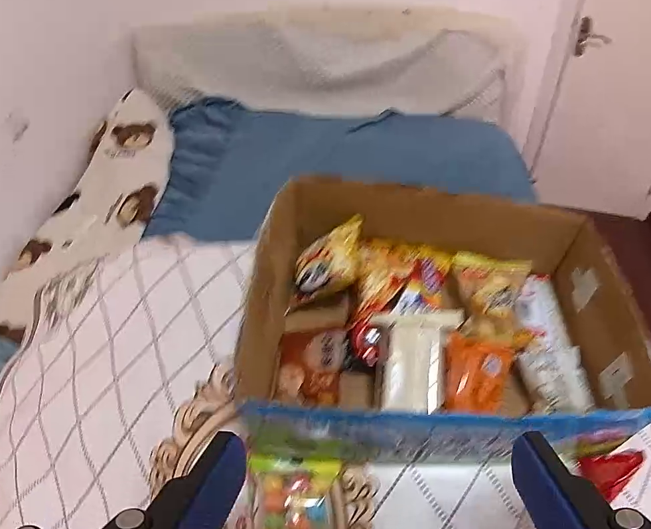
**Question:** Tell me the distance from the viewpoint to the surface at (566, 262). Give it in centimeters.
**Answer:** Maybe 43.4 centimeters.

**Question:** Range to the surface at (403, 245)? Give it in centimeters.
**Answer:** Somewhere near 45.2 centimeters.

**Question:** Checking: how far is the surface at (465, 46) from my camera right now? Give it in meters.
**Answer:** The depth is 1.345 meters.

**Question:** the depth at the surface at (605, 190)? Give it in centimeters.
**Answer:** Maybe 182.0 centimeters.

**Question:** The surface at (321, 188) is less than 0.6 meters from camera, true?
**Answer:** yes

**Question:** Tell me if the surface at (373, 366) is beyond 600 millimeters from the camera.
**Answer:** no

